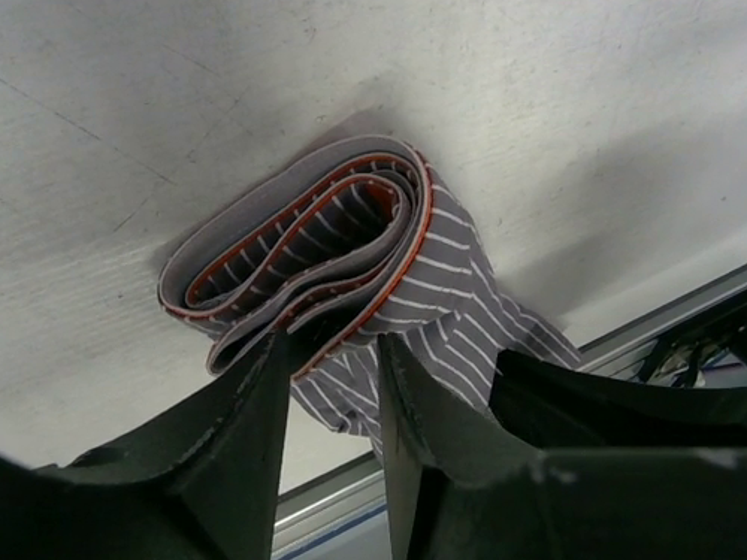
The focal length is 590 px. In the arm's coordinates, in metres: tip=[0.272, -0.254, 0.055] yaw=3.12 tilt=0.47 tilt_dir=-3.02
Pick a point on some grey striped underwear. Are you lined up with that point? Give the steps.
Grey striped underwear: at (356, 229)
Spot straight below the gripper: (313, 302)
Gap right in the picture ~ 0.022 m
Gap up in the picture ~ 0.002 m
Picture right, in the arm's axes = (cos(yaw), sin(yaw)) = (cos(3.12), sin(3.12)) = (-1.000, 0.022)
Picture up, in the arm's axes = (-sin(yaw), cos(yaw)) = (-0.022, -1.000)
Move = gap right * picture right + gap up * picture up = 0.022 * (-1.000, 0.022) + 0.002 * (-0.022, -1.000) = (-0.022, -0.002) m
Target = tip + move = (0.272, -0.254) + (-0.022, -0.002) = (0.250, -0.256) m
Length of the move = sqrt((-0.022)**2 + (-0.002)**2) = 0.022 m
Lined up (within 0.02 m)? 0.022 >= 0.02, so no
